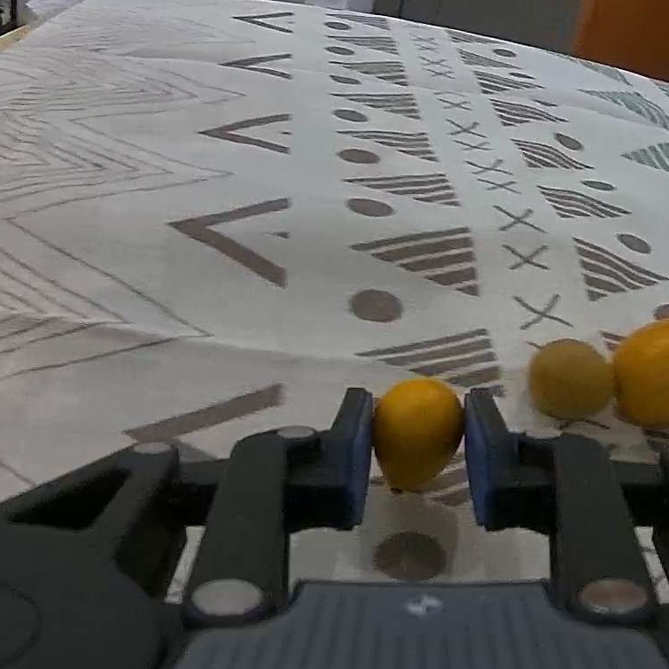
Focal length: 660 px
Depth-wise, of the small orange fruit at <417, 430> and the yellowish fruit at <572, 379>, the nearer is the small orange fruit.
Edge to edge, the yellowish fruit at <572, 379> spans 27 millimetres.
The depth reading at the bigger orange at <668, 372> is 194 millimetres.
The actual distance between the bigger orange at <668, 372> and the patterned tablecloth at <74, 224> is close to 209 millimetres.
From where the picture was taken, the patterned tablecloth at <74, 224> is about 215 millimetres away.
